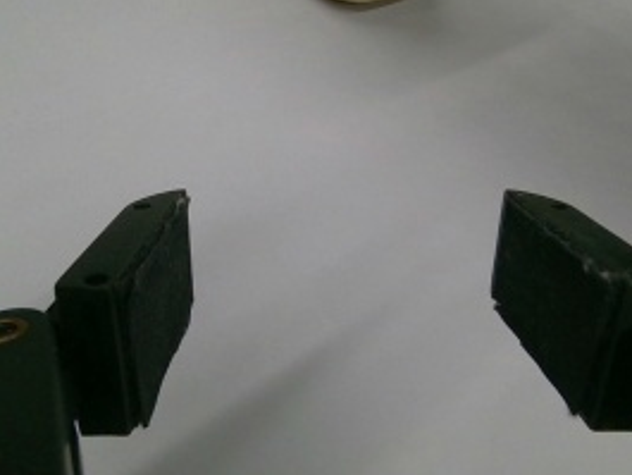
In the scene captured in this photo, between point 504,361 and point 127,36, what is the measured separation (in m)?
0.182

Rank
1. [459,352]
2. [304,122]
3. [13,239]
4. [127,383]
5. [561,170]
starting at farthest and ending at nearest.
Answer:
1. [561,170]
2. [304,122]
3. [459,352]
4. [13,239]
5. [127,383]

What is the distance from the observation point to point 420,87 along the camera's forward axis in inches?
9.12

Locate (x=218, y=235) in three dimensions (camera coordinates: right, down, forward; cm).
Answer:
(-3.1, -0.1, 16.6)

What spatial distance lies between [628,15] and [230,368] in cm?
33.2

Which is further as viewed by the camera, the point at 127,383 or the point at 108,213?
the point at 108,213

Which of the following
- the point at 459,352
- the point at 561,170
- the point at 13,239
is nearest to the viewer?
the point at 13,239

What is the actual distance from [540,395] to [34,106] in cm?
19.2

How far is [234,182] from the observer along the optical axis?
0.585 feet

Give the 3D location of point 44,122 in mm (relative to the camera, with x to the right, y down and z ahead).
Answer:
(-90, -38, 170)

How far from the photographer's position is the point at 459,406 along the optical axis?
159 millimetres

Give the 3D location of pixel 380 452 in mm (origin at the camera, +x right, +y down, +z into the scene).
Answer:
(18, 60, 145)

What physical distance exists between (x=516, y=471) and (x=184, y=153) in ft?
0.476

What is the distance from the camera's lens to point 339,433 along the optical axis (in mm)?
145

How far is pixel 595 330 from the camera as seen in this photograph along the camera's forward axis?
0.251ft

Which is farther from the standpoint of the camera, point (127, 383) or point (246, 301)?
point (246, 301)

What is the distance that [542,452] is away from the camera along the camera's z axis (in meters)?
0.158

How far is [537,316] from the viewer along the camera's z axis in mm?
91

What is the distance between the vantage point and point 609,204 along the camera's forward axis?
0.226 meters

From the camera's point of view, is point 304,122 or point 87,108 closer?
point 87,108

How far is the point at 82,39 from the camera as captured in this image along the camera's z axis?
19.3 centimetres

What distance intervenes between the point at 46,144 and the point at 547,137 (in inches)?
8.17

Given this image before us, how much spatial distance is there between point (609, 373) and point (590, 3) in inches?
12.52
